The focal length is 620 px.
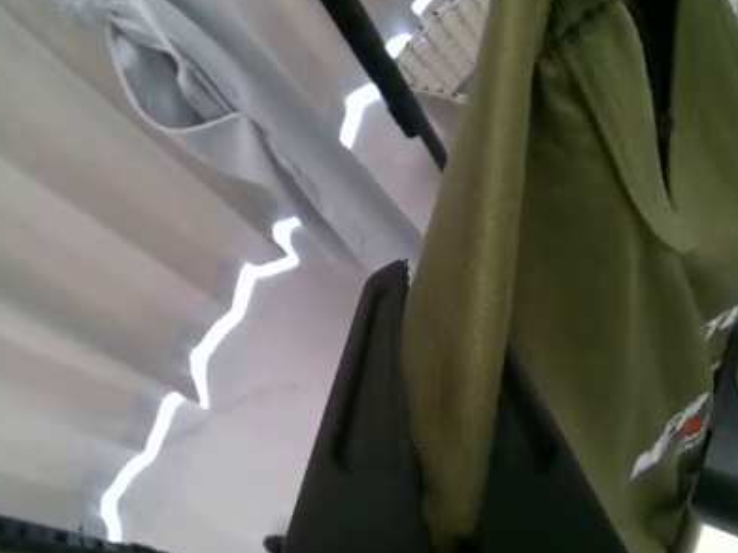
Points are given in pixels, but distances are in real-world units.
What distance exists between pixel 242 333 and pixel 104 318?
1.115ft

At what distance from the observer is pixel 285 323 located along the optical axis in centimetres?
150.9

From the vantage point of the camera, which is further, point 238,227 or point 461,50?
point 238,227

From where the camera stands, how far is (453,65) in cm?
116.3

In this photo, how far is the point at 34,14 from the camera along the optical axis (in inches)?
42.74

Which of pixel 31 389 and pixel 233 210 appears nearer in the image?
pixel 31 389

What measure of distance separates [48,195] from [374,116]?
89.9 centimetres

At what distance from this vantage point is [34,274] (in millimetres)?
1205

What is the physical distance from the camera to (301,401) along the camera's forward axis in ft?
4.537

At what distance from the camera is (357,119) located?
1808mm

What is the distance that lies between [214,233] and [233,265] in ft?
0.362

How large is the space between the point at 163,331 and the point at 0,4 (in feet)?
2.439

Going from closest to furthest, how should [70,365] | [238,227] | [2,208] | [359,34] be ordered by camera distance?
[359,34], [2,208], [70,365], [238,227]

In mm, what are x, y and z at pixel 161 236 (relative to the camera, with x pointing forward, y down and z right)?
(1394, -89, -470)

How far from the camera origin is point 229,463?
1391 millimetres

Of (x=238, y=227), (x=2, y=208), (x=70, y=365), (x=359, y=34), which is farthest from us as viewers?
(x=238, y=227)

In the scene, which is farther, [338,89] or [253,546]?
[338,89]

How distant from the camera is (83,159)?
1.214m

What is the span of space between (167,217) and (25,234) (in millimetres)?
302

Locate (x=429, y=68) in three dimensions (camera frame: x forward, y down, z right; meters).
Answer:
(1.149, -0.382, 0.111)

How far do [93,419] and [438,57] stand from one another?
108.6 cm

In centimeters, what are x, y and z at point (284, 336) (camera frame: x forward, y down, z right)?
(149.3, 14.8, -20.6)

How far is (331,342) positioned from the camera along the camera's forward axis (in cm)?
142.3
